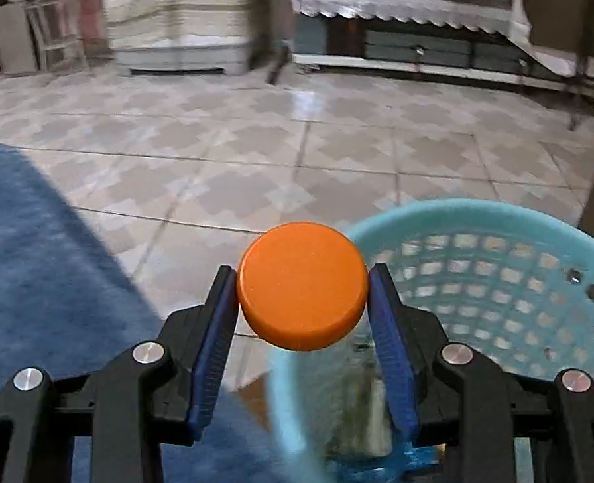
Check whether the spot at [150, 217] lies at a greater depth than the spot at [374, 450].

Yes

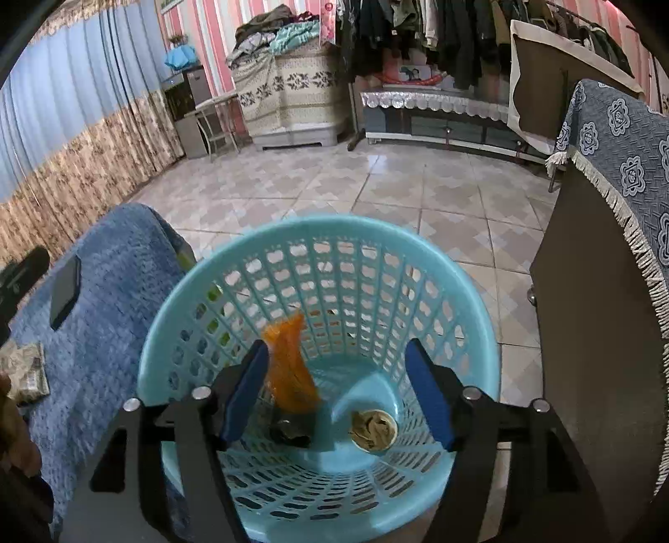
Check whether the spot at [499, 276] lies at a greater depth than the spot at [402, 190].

No

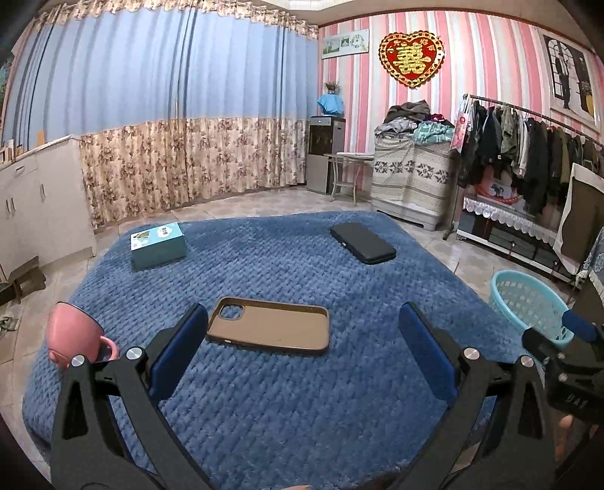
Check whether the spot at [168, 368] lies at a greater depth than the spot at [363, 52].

No

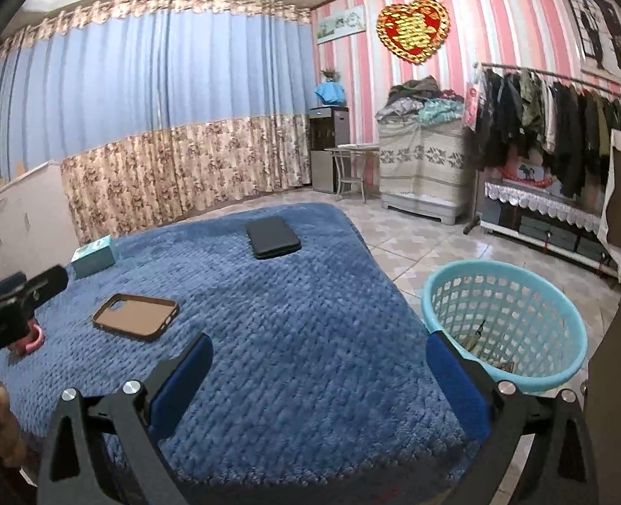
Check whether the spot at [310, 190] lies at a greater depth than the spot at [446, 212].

Yes

